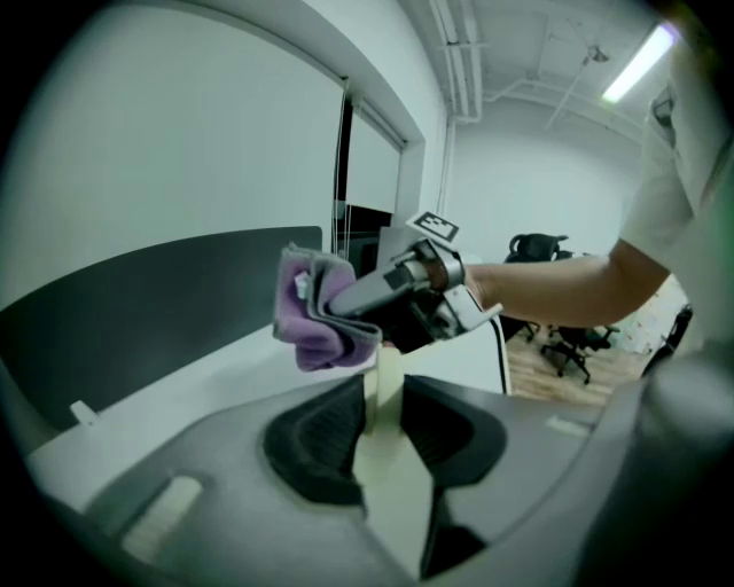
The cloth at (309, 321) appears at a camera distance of 14.9 centimeters.
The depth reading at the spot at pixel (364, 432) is 9.2 centimeters.
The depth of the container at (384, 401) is 9.6 centimeters.
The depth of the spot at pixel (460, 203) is 231.2 centimeters.
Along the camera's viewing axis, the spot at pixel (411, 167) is 130.0 centimeters out.
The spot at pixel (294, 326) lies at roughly 14.1 centimeters from the camera.
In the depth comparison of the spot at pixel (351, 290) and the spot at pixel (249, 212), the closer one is the spot at pixel (351, 290).
